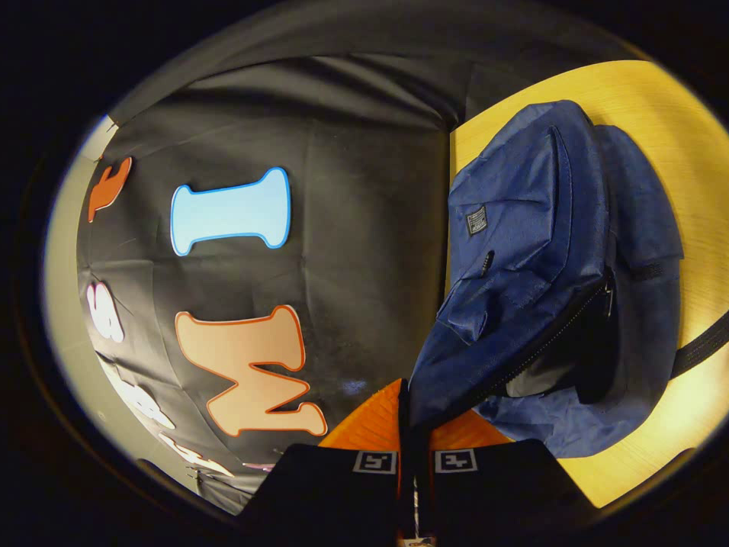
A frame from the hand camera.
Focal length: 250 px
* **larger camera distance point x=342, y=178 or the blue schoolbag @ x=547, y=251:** point x=342, y=178
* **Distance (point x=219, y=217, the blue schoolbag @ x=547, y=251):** 552 mm
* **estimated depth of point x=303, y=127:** 434 mm
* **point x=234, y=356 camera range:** 453 mm
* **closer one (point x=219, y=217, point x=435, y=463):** point x=435, y=463
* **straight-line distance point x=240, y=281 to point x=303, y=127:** 386 mm
